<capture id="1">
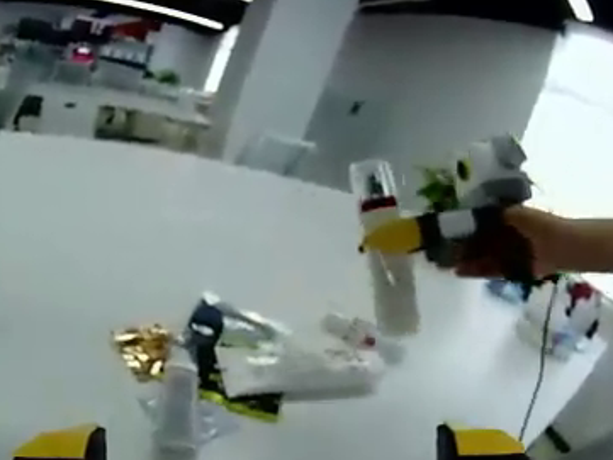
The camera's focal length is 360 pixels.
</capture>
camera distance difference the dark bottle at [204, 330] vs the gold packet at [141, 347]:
6.2 cm
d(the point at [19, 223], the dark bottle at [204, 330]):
33.4 cm
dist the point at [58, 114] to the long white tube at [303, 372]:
229.9 cm
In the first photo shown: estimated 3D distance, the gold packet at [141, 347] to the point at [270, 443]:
15.2 cm
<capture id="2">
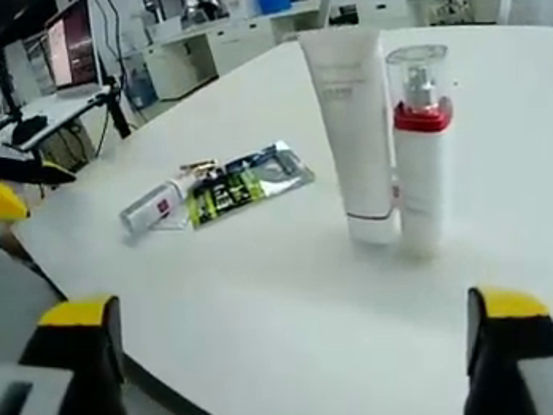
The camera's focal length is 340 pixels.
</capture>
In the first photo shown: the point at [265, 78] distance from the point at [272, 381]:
274.1 cm
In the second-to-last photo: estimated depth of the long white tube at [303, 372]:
33.3 cm
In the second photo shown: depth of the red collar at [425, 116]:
19.0 cm
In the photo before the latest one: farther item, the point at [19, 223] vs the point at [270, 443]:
The point at [19, 223]
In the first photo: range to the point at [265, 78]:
268.4 cm
